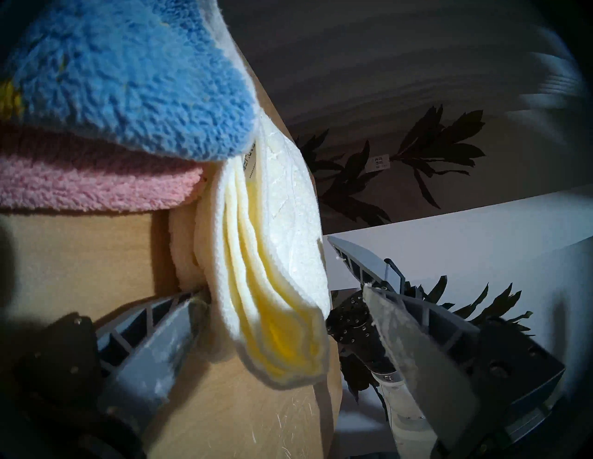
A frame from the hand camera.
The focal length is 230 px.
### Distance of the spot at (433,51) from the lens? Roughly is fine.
around 0.75 m

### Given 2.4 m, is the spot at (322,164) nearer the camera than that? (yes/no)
yes

